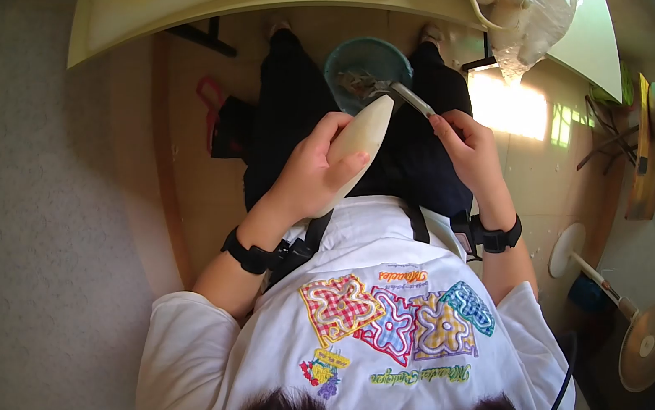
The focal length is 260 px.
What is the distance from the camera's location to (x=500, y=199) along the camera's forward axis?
271 millimetres

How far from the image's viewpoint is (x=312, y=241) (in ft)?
1.138

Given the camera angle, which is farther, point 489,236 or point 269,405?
point 489,236

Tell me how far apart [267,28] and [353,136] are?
2.657 ft

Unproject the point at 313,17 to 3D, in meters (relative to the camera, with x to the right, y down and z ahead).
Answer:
(-0.041, -0.654, 0.727)

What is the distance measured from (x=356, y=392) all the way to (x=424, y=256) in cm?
19.5

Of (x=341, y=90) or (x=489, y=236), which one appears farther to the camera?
(x=341, y=90)

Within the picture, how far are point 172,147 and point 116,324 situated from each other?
0.783 m

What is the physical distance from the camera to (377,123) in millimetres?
250

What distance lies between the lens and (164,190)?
94.6 cm

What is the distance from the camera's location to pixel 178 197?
1053 millimetres

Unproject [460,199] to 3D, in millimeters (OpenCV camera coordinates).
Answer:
(233, -9, 409)

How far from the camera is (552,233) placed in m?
1.185

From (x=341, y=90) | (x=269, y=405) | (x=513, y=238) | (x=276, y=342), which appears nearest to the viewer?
(x=269, y=405)

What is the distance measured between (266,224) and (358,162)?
0.121 meters

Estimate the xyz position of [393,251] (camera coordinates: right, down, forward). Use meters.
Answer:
(0.081, 0.056, 0.306)

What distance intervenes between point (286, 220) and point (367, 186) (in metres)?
0.176

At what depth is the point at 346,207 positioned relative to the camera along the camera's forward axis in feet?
1.267

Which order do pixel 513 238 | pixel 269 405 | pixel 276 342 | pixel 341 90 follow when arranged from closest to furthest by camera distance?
pixel 269 405 → pixel 276 342 → pixel 513 238 → pixel 341 90

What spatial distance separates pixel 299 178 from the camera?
0.265 meters

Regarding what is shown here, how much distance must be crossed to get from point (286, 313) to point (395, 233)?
177mm

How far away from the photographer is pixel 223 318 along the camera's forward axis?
0.271 meters

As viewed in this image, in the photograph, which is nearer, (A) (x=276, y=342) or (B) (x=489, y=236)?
(A) (x=276, y=342)
